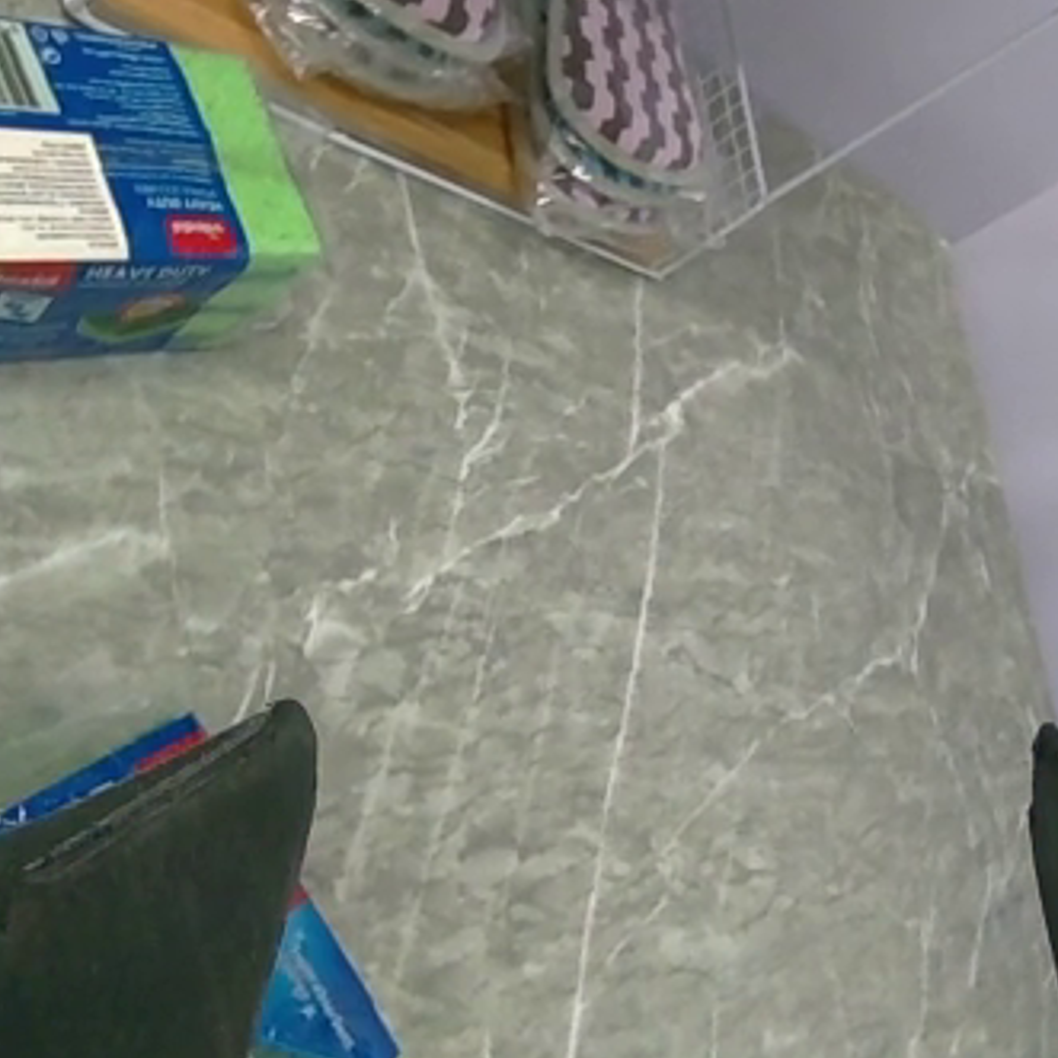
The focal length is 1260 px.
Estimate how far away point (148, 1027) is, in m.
0.108
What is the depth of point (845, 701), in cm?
66.9
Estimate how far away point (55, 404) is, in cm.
38.3
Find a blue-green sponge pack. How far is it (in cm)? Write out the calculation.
Position in the image: (23, 190)
Edge pixels: (39, 24), (65, 356)
Apparent size = √((65 − 39)² + (356 − 24)²) = 333 px
Physical size ≈ 9.2 cm
Distance from the camera = focal length × physical size ÷ apparent size = 1260 × 9.2 ÷ 333 = 34.8 cm
